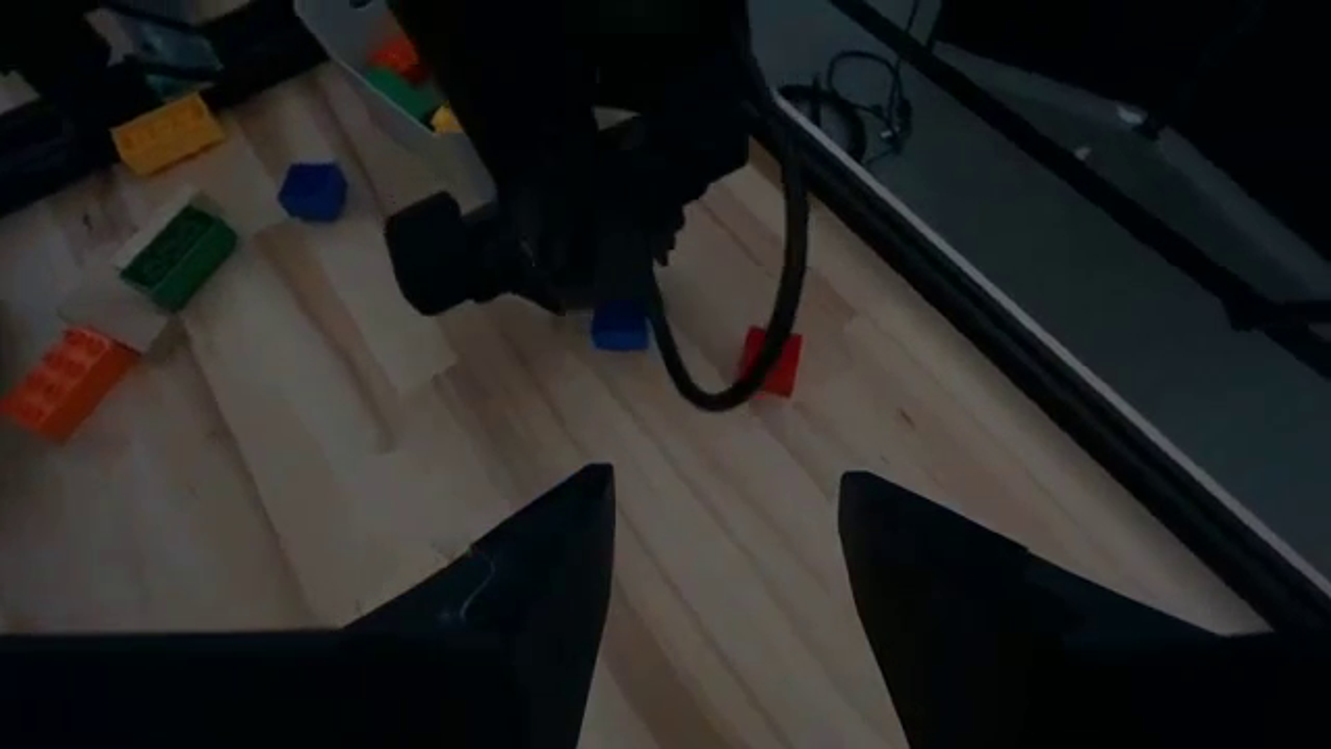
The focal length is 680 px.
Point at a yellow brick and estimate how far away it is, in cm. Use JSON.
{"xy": [169, 134], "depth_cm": 48.1}
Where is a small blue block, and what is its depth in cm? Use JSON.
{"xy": [312, 196], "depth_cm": 44.9}
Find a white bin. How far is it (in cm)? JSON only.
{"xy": [354, 30], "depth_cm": 47.8}
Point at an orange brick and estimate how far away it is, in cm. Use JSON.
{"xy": [53, 402], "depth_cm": 39.2}
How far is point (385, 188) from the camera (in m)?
0.474
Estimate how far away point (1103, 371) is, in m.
1.286
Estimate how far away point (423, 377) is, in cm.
40.9
